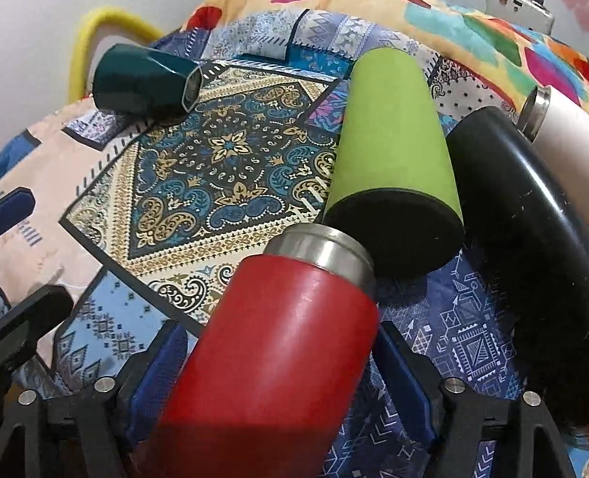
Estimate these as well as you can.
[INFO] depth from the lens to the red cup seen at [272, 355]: 7.5 centimetres
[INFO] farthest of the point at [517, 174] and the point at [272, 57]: the point at [272, 57]
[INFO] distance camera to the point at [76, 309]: 14.1 centimetres
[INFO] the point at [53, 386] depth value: 12.3 centimetres
